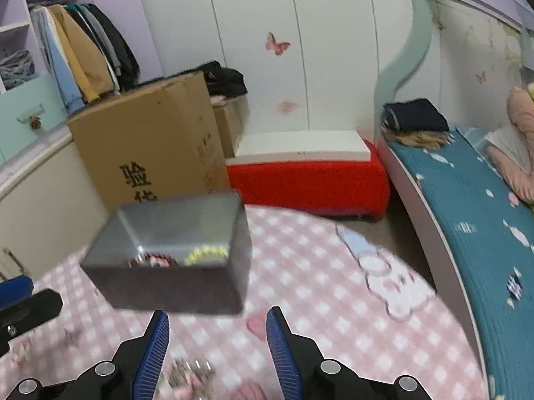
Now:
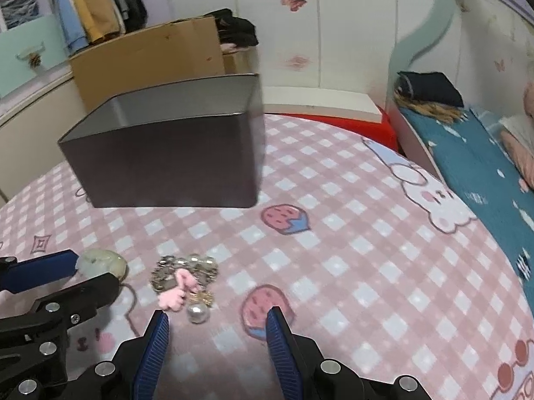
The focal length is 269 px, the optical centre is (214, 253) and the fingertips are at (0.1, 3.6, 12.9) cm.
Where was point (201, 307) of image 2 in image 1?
[204, 399]
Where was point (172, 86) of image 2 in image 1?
[168, 204]
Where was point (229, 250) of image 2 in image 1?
[222, 354]
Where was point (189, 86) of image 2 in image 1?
[185, 204]
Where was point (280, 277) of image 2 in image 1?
[259, 374]
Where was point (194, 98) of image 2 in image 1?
[190, 212]
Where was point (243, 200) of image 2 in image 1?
[233, 310]
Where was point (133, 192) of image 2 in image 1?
[146, 298]
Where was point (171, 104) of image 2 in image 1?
[169, 218]
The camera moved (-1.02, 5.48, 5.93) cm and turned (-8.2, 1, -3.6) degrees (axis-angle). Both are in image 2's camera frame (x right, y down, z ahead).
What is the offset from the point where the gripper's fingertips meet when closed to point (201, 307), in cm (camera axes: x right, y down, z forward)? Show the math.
Same point in image 1: (204, 399)
Lens distortion: too large to triangulate
Estimated depth: about 14.1 cm
Right of the camera = (x - centre x) * depth / focal length = (201 - 214) * 14.1 / 269 = -0.7 cm
Down from the camera = (y - centre y) * depth / focal length = (307 - 253) * 14.1 / 269 = 2.8 cm
From the fingertips = (right, down, depth) - fingertips = (-0.7, 2.8, 14.1) - (0.1, 3.6, 12.9) = (-0.8, -0.8, 1.2) cm
Would closing now pinch that exact spot? maybe
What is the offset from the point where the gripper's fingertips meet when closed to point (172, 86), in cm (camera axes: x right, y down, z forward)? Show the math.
Same point in image 1: (168, 204)
Lens distortion: too large to triangulate
Estimated depth: about 20.5 cm
Right of the camera: about -3.8 cm
Down from the camera: about -14.9 cm
From the fingertips = (right, down, depth) - fingertips = (-3.8, -14.9, 20.5) - (0.1, 3.6, 12.9) = (-3.9, -18.5, 7.6) cm
Would closing now pinch that exact spot? no
